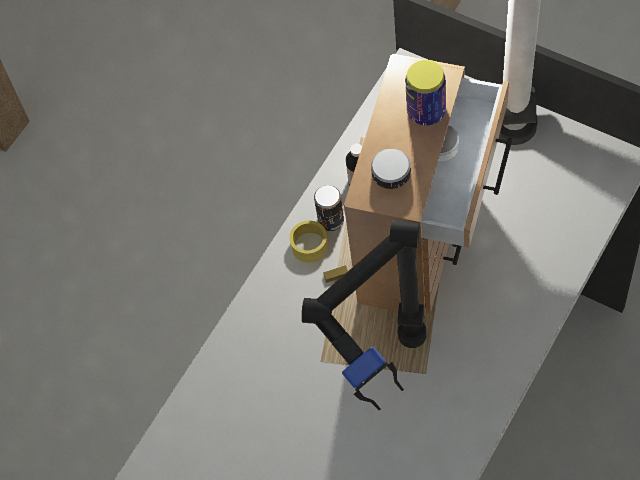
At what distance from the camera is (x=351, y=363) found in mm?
2933

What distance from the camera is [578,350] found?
433.5 centimetres

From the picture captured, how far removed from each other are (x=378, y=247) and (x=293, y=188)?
178.9 cm

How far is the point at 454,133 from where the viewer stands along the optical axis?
3.177 m

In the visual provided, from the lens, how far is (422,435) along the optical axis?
328.2 centimetres

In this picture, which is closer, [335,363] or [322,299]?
[322,299]

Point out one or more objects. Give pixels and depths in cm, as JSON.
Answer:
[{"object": "jar", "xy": [425, 92], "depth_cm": 301.7}]

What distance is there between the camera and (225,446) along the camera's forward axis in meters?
3.310

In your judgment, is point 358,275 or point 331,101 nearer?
point 358,275

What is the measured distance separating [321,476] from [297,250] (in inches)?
22.33

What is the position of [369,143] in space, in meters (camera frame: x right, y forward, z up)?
(0.108, 3.119, 0.211)

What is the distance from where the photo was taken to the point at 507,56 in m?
3.334

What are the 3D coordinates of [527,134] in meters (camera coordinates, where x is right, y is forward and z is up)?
(0.525, 3.609, 0.267)

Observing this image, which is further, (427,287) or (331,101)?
(331,101)

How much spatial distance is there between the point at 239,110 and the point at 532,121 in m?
1.532

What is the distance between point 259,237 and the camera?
461.8cm

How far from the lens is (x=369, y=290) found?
337.6 centimetres

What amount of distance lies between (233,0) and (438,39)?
157.6 centimetres
